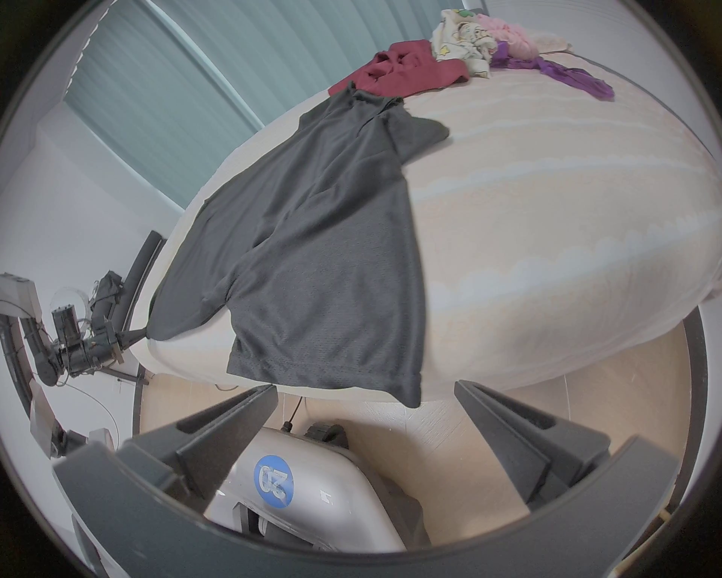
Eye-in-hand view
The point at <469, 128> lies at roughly 14.1 centimetres from the camera.
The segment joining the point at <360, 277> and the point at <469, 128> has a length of 18.6 centimetres.
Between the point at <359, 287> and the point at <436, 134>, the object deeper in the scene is the point at <436, 134>.
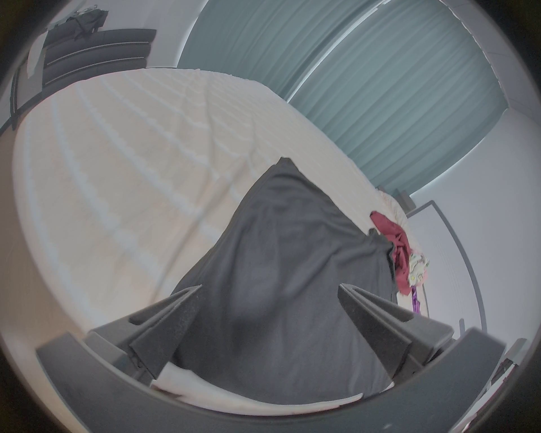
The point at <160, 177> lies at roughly 15.9 centimetres from the camera.
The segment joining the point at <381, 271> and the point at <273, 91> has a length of 167.9 centimetres.
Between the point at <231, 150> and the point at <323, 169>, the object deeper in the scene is the point at <323, 169>.
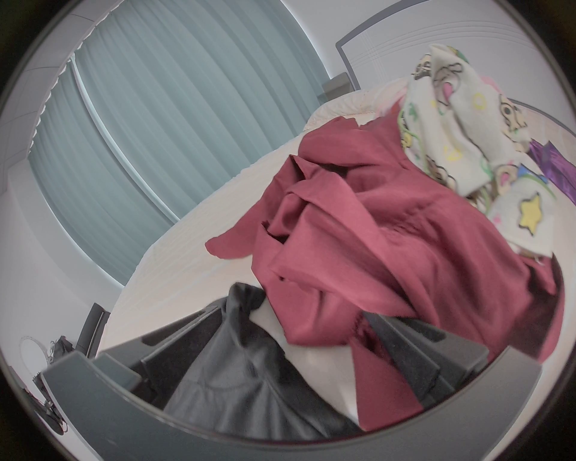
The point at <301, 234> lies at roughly 9.7 centimetres from the camera.
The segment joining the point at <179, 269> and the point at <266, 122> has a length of 118.1 centimetres.
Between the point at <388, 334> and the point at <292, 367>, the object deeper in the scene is the point at <292, 367>.
